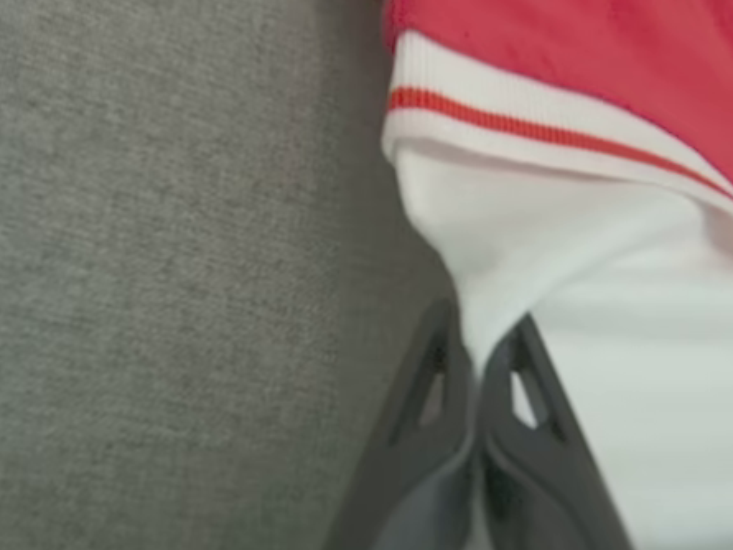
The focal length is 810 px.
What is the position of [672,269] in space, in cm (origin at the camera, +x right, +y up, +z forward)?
(5.7, 0.1, 14.4)

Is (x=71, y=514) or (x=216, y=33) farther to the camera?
(x=216, y=33)

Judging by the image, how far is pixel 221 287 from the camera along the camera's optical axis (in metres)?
0.136

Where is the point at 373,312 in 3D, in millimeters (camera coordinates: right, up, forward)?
(1, -7, 148)

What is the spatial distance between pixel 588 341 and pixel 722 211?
0.128 feet

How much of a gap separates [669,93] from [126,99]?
122mm

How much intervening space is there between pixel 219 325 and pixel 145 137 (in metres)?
0.033

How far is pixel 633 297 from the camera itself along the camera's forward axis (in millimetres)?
138

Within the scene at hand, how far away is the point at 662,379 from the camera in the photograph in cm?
13.9

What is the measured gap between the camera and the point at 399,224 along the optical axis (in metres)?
0.154

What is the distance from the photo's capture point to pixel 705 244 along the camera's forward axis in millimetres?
149

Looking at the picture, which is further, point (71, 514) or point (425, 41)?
point (425, 41)

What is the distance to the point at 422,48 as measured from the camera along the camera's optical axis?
14.0 centimetres

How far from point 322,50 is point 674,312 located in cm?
8.1

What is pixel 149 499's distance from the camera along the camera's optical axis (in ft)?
0.414

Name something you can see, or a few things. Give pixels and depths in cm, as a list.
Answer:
- red basketball jersey (710, 25): 20.5 cm
- white sleeve (710, 374): 14.4 cm

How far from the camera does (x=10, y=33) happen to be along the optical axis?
127 mm
